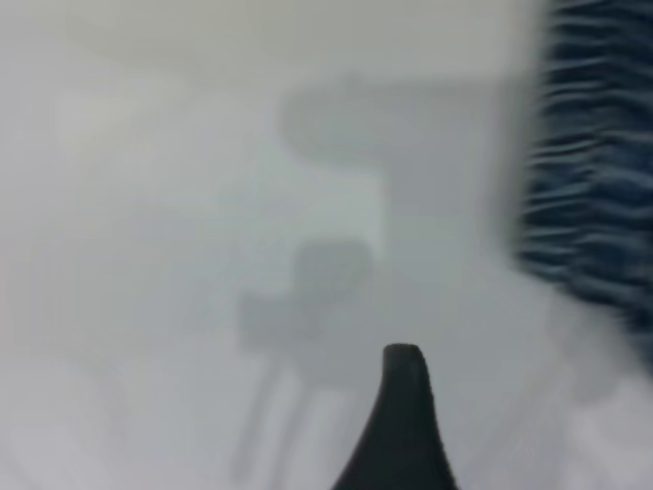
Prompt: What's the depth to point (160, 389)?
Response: Depth: 23.9cm.

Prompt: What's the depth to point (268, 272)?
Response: Depth: 22.8cm.

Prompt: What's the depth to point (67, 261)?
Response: Depth: 23.5cm.

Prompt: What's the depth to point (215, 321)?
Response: Depth: 23.3cm.

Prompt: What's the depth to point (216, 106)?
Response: Depth: 22.0cm.

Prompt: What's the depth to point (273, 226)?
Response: Depth: 22.5cm.

